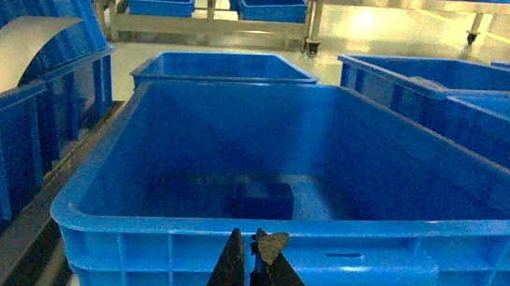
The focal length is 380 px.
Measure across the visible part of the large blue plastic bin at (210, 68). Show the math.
Real size ≈ 33.4 cm
Edge pixels: (135, 69), (296, 67)
Apparent size = √((296 - 135)² + (69 - 67)²) = 161 px
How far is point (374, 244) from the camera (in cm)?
20.6
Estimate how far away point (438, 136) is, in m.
0.366
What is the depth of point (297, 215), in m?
0.538
